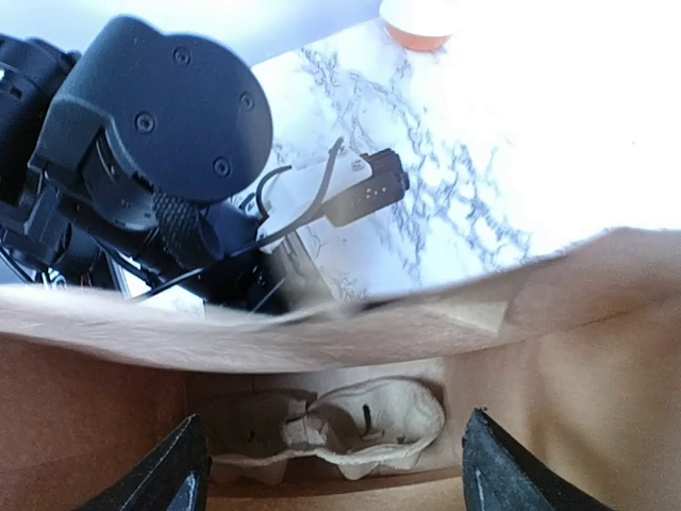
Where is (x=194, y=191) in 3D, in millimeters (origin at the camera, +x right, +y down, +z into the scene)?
(-40, -18, 102)

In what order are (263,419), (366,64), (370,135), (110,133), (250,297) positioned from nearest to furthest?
(110,133)
(250,297)
(263,419)
(370,135)
(366,64)

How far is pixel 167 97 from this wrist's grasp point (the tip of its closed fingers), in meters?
0.11

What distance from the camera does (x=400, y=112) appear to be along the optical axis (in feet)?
1.44

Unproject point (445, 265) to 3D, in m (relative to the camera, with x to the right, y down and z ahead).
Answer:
(0.117, 0.014, 0.367)

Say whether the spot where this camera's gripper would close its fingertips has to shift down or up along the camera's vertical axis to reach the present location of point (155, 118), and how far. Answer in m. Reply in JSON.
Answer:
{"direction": "up", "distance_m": 0.090}

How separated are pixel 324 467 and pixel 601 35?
0.69 m

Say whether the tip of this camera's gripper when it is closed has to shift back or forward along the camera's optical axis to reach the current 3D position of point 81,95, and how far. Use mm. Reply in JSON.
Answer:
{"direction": "back", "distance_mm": 18}

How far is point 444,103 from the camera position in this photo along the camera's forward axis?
0.44m

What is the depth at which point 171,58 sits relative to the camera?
95mm

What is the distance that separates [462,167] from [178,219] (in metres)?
0.37

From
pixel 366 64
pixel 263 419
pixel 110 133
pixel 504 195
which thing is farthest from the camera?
pixel 366 64

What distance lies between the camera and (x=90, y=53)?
3.10 inches

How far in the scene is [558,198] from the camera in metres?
0.39

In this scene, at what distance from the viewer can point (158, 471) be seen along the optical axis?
6.4 cm

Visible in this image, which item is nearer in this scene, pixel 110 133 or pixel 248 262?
pixel 110 133

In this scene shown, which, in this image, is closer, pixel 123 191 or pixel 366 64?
pixel 123 191

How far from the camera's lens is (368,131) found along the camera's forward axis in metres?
0.43

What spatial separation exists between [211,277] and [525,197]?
1.201ft

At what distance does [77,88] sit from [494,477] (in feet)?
0.48

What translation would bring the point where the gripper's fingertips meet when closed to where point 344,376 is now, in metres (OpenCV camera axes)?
(0.011, 0.064, 0.237)

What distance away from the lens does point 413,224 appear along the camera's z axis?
38.4 centimetres

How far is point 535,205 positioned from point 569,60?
0.33 m

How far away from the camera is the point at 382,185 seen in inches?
8.05

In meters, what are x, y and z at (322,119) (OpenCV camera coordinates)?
(-0.011, -0.165, 0.440)

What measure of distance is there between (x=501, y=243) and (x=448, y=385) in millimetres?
165

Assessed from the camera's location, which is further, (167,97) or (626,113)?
(626,113)
